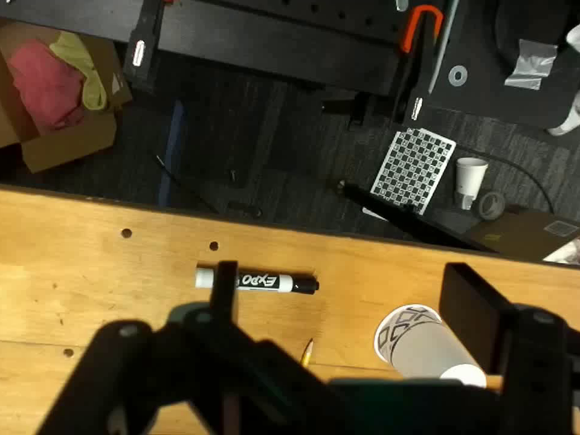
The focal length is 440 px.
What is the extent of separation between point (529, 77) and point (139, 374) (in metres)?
0.463

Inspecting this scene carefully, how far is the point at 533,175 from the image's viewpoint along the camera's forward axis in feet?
5.026

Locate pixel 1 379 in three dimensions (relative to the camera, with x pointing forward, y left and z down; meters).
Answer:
(0.402, 0.273, 0.153)

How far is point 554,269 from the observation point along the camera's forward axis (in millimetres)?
509

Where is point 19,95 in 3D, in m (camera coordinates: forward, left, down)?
(0.996, 0.631, -0.286)

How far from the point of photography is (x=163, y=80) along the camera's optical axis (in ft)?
3.762

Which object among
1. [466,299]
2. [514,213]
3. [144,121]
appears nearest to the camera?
[466,299]

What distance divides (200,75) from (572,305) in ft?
3.192

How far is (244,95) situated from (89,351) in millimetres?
1168

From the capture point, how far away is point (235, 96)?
47.30 inches

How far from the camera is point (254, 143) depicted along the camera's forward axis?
1248 mm

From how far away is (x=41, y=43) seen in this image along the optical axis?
3.226ft

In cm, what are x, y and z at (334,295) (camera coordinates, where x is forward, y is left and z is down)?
(45.7, -4.5, 7.9)

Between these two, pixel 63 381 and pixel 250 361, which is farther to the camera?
pixel 63 381

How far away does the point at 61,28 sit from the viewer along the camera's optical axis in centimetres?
34.2

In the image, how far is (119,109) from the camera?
114.0cm

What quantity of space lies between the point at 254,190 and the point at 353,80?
2.933ft

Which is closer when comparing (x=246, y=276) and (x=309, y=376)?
(x=309, y=376)

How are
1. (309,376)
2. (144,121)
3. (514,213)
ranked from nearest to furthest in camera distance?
(309,376) < (144,121) < (514,213)

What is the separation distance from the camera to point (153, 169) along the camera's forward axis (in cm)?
120.1

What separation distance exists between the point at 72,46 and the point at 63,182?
358 mm

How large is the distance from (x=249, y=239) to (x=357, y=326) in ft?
0.505

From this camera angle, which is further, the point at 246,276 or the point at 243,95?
the point at 243,95
